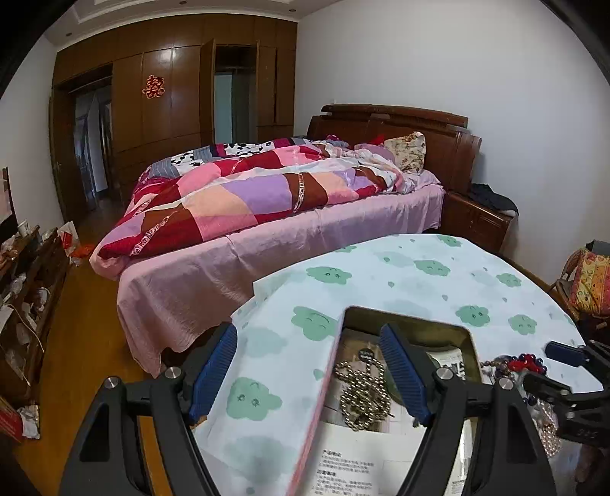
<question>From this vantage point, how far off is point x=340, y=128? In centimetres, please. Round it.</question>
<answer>I'd estimate 220 cm.</answer>
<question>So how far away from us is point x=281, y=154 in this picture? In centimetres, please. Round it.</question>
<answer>115 cm from the camera.</answer>
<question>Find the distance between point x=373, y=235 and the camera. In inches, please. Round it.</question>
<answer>Depth: 43 in.</answer>
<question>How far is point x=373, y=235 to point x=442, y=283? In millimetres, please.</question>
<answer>Estimated: 778 mm.</answer>
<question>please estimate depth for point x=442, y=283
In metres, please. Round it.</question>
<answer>It's 0.33 m away.</answer>
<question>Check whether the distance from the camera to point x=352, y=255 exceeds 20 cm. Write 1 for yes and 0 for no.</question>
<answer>1</answer>
